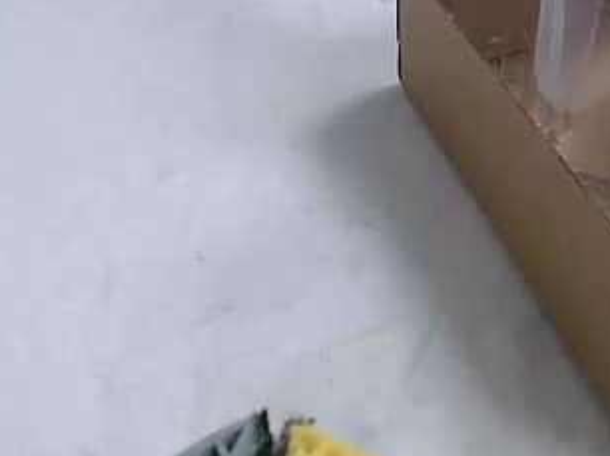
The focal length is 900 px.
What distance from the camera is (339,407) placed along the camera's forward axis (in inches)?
8.77

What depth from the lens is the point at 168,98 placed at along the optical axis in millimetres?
305

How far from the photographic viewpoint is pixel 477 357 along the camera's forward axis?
0.230m

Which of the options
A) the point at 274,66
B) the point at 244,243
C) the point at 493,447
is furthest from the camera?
the point at 274,66

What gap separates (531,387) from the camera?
223 millimetres

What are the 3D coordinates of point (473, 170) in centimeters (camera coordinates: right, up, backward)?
(4.8, 1.7, -25.7)

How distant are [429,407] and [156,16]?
18.8cm

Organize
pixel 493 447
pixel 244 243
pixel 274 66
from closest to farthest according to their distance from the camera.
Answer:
pixel 493 447
pixel 244 243
pixel 274 66

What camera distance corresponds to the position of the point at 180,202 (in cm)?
27.3

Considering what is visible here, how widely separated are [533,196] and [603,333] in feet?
0.124

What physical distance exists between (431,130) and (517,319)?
0.074 metres

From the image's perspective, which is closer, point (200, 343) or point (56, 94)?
point (200, 343)

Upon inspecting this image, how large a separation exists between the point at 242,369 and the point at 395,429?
43 millimetres

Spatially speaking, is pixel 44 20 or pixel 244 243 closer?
pixel 244 243

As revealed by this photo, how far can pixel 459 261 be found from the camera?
251mm

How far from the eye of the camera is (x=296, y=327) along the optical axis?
240mm

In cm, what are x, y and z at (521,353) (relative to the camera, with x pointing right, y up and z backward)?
(5.6, -3.2, -23.0)

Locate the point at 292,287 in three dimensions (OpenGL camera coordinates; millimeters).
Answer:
(-4, -17, -249)

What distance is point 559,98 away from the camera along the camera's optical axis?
214mm

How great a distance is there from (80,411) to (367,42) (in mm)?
164

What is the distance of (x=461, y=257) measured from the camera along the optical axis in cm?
25.2

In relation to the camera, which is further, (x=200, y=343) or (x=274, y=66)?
(x=274, y=66)

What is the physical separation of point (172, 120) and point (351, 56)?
0.066 meters
